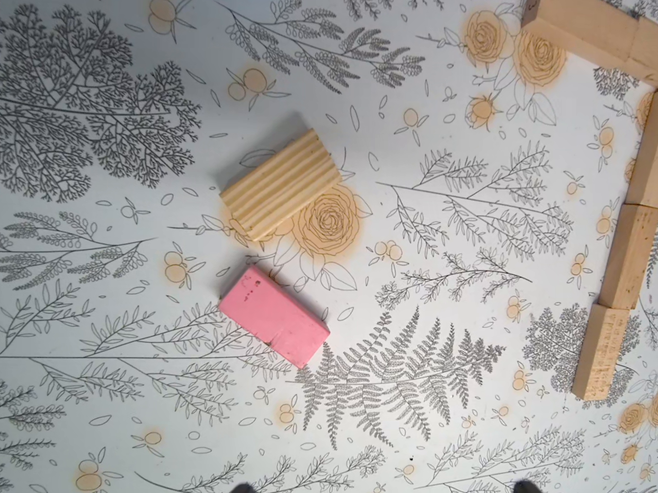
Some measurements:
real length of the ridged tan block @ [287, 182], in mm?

61 mm

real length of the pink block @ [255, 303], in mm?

59 mm

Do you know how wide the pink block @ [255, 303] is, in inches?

1 in

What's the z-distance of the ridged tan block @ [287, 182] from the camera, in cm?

19 cm

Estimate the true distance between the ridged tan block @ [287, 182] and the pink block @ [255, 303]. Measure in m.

0.07 m

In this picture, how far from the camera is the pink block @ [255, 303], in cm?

20 cm

